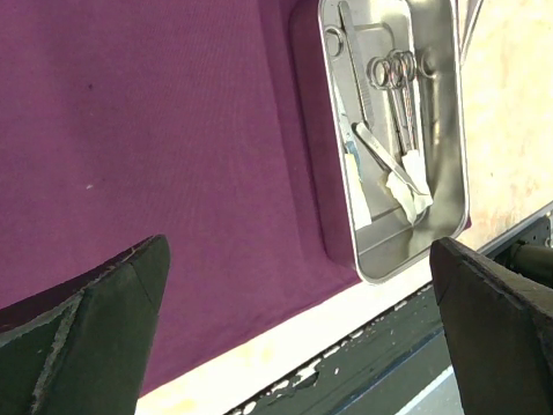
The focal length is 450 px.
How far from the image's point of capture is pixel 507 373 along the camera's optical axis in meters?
0.093

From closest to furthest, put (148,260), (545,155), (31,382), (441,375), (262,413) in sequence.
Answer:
(31,382), (148,260), (262,413), (441,375), (545,155)

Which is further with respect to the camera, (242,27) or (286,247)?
(286,247)

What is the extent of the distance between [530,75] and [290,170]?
1.331ft

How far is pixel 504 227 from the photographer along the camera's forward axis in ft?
1.887

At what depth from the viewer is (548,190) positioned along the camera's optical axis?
636 millimetres

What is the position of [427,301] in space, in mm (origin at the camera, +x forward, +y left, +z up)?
(492, -166, -103)

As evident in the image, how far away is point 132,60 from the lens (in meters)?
0.275

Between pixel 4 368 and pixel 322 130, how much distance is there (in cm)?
28.8

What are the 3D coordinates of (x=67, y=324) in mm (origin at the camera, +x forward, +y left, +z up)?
(89, 40, -22)

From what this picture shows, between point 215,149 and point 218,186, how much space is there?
26mm

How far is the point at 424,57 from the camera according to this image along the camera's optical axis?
41.6 centimetres

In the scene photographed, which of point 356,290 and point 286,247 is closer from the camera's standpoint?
point 286,247

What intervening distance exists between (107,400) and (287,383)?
0.306 meters

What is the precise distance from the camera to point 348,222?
13.57 inches

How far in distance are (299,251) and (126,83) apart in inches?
7.25

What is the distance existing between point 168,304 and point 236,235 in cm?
6.8

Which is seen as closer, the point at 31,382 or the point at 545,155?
the point at 31,382

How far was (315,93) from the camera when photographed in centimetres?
32.9

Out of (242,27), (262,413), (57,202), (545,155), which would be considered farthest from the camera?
(545,155)

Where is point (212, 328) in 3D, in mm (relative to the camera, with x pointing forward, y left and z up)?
(335, 47, -88)

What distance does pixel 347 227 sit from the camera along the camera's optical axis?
34.8 centimetres

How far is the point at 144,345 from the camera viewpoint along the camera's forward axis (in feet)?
0.429
